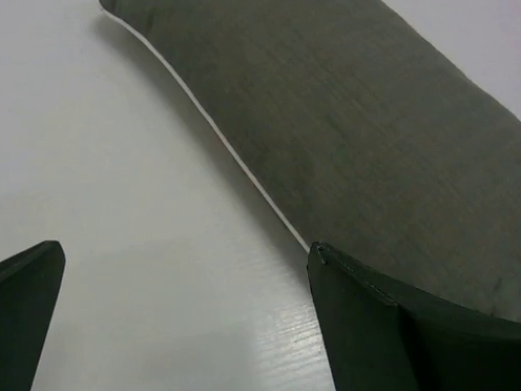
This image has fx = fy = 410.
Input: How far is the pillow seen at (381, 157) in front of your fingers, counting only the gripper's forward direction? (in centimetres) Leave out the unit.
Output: 7.8
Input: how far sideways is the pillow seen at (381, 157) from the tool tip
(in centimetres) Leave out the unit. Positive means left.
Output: -10.4
